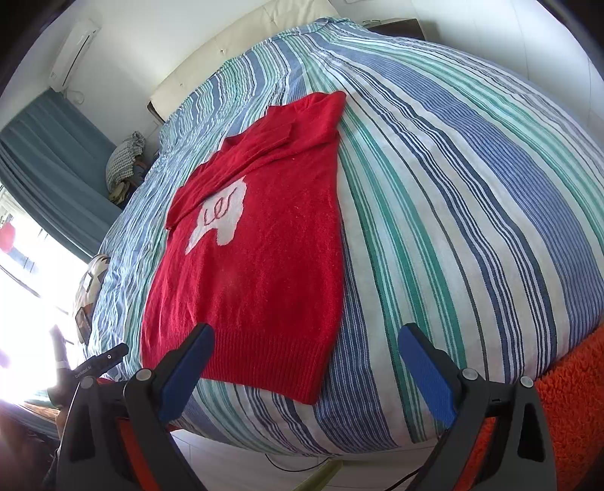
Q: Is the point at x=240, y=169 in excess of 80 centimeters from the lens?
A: nope
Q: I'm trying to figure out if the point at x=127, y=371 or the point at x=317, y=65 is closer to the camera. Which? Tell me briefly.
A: It looks like the point at x=127, y=371 is nearer.
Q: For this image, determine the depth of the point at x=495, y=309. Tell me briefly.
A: Depth: 10.8 centimeters.
